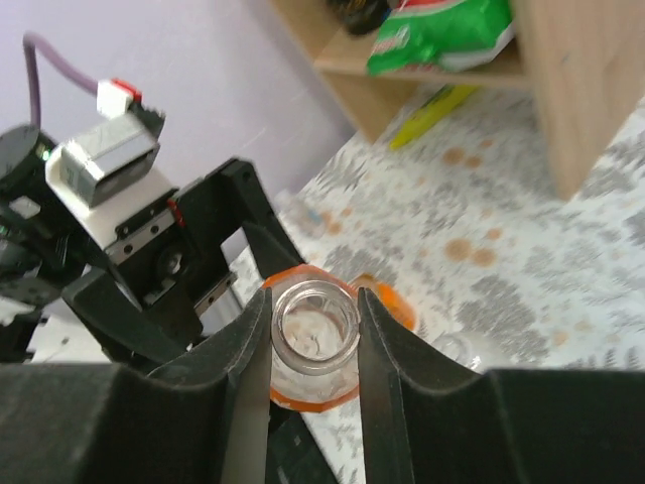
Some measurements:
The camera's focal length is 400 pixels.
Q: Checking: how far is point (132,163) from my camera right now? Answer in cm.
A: approx. 20 cm
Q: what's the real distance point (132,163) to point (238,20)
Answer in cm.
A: approx. 57 cm
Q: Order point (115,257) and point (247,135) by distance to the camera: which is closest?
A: point (115,257)
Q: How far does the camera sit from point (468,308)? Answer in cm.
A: approx. 53 cm
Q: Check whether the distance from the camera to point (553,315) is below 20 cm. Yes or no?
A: no
